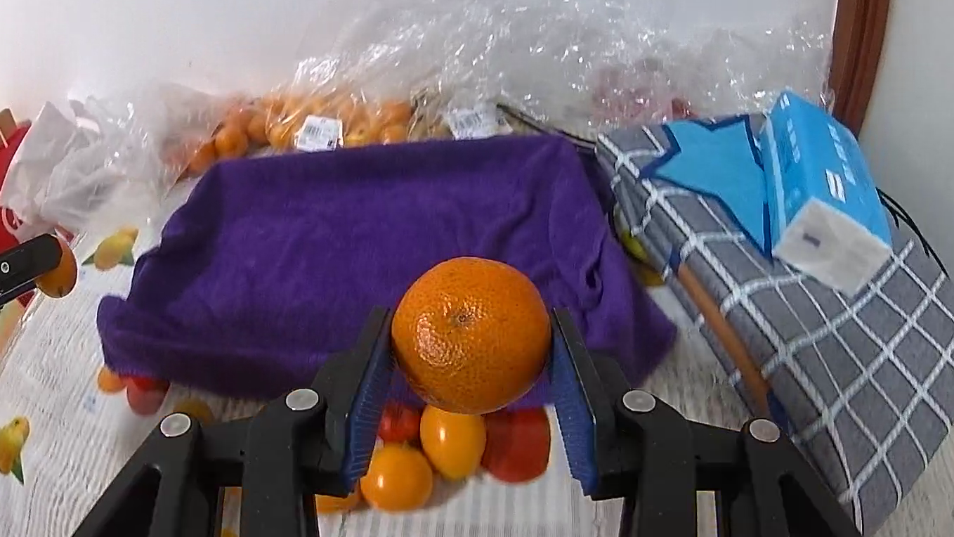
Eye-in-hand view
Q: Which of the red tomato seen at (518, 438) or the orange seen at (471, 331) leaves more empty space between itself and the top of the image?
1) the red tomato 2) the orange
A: 1
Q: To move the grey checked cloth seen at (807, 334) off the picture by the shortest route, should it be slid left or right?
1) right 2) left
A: 1
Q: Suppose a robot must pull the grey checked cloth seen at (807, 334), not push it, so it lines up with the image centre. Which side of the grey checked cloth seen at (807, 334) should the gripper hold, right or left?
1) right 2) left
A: 2
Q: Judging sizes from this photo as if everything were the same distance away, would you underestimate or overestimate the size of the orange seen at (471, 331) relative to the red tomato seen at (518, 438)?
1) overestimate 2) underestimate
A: 1
